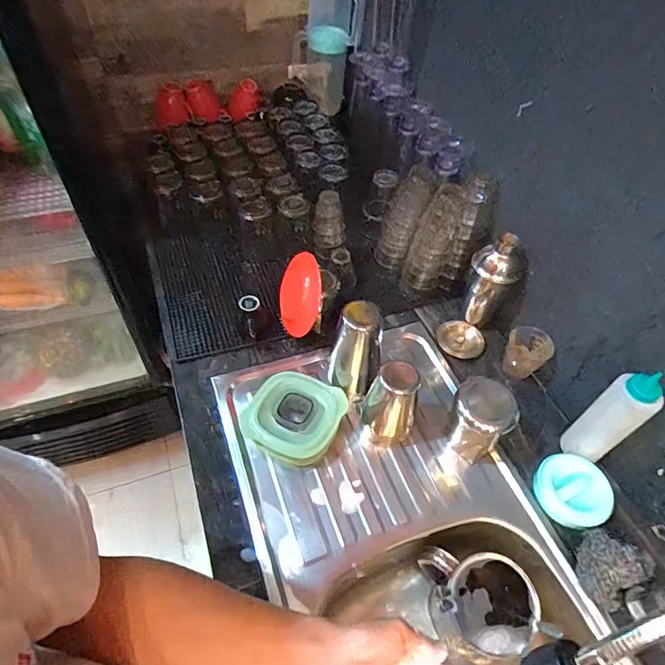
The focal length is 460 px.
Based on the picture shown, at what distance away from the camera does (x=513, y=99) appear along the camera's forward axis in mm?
727

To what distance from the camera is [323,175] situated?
96.6 centimetres

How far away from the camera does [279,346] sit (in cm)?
82.4

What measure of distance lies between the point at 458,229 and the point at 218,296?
52.1 cm

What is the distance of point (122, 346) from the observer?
1.30 meters

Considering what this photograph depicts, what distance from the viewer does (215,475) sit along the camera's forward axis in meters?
0.67

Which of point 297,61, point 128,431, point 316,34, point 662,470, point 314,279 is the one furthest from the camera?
point 128,431

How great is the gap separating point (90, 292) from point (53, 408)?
0.42 metres

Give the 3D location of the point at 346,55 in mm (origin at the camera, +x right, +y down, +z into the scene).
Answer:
(36, -715, 1184)

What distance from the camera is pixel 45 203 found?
89.9cm

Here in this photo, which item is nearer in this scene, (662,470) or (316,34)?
(662,470)

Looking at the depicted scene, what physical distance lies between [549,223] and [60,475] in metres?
0.75

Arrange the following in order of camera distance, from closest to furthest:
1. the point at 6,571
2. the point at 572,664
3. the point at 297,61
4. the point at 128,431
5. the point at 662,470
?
the point at 6,571 < the point at 572,664 < the point at 662,470 < the point at 297,61 < the point at 128,431

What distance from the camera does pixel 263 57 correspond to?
125.8 centimetres

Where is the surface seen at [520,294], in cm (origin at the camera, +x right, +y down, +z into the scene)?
(32.8, -6.7, 80.2)

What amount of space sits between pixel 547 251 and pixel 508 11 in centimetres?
37.7

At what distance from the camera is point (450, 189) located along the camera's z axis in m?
0.76

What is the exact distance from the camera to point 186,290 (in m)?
1.01

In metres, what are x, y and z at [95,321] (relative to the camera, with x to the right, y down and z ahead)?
(-0.646, -0.029, 1.252)

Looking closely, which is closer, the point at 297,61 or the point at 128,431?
the point at 297,61

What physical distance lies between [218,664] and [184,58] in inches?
60.05

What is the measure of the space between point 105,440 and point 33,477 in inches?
47.35
